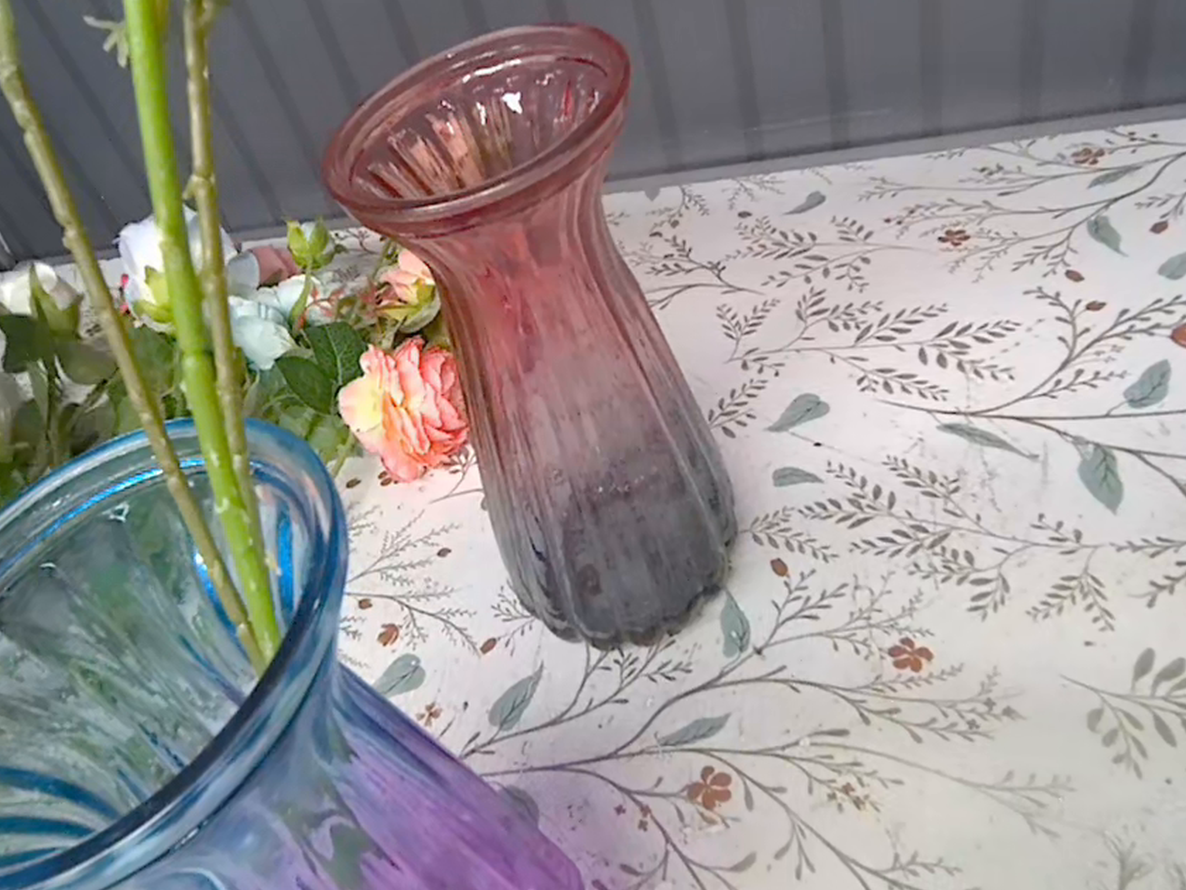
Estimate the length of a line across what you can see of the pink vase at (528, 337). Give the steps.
Actual size ≈ 22.2 cm
Opposite edges: (458, 45), (603, 646)
Apparent size = √((603 - 458)² + (646 - 45)²) = 618 px
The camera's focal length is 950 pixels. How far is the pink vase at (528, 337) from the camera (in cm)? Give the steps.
Distance from the camera = focal length × actual size / apparent size = 950 × 22.2 / 618 = 34.1 cm
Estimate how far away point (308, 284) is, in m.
0.59
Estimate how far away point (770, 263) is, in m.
0.55
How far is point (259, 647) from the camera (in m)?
0.20
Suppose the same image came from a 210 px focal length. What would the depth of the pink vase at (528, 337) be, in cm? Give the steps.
Distance from the camera = focal length × actual size / apparent size = 210 × 22.2 / 618 = 7.5 cm
